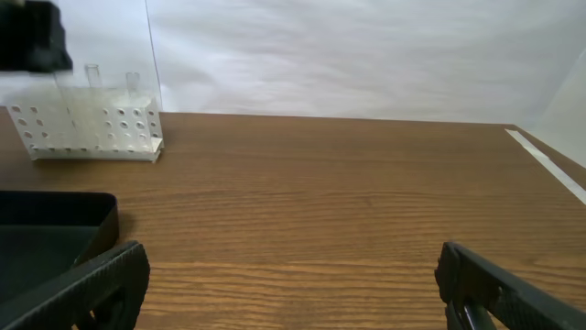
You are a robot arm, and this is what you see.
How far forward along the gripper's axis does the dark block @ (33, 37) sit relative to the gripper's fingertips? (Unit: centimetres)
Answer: Approx. 22.2 centimetres.
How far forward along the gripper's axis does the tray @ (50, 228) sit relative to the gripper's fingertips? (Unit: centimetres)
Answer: Approx. 14.7 centimetres.
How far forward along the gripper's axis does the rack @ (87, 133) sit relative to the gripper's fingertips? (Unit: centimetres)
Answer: Approx. 29.6 centimetres.
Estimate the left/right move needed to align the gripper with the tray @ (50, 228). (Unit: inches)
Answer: From here, 10.8 inches to the left.
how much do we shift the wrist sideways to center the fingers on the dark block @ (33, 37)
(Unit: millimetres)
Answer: Just about 261 millimetres to the left.
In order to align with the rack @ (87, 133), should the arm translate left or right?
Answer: The rack @ (87, 133)? left.
